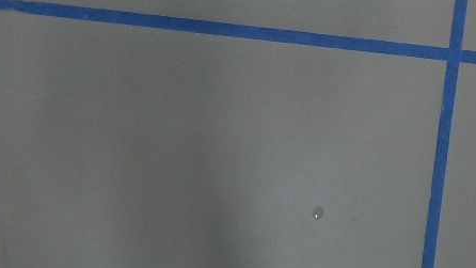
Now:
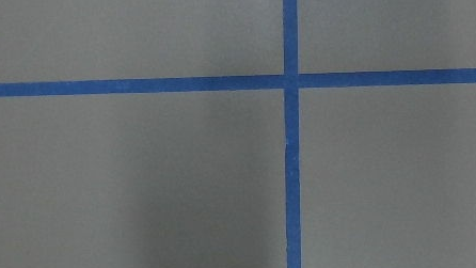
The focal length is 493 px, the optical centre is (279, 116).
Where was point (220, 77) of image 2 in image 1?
[393, 43]
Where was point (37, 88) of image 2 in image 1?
[225, 28]
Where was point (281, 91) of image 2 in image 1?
[444, 62]
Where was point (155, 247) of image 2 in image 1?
[317, 182]
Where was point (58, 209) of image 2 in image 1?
[233, 140]
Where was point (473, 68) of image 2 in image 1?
out of view
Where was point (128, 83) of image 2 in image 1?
[310, 36]
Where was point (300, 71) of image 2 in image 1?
[463, 47]
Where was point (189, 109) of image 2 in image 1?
[362, 67]
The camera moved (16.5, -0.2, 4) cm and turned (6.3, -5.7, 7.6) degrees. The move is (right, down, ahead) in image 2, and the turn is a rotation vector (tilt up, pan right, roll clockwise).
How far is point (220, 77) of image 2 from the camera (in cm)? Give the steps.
Same point in image 1: (393, 43)
Lens distortion: small
With the camera's turn undone = (393, 43) rotated by (-6.3, 5.7, -7.6) degrees = (437, 78)
Shift in x = 437 − 220 = 217 px
Pixels from centre = 437 − 279 = 158 px
Depth = (focal length × move right − pixels from centre × move ahead) / shift = (493 × 16.5 − 158 × 4) / 217 = (8134.5 − 632) / 217 = 7502.5 / 217 = 34.6 cm
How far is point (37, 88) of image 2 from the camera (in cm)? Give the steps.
Same point in image 1: (225, 28)
Lens distortion: small
With the camera's turn undone = (225, 28) rotated by (-6.3, 5.7, -7.6) degrees = (267, 88)
Shift in x = 267 − 37 = 230 px
Pixels from centre = 267 − 279 = -12 px
Depth = (focal length × move right − pixels from centre × move ahead) / shift = (493 × 16.5 − (-12) × 4) / 230 = (8134.5 − (-48)) / 230 = 8182.5 / 230 = 35.6 cm
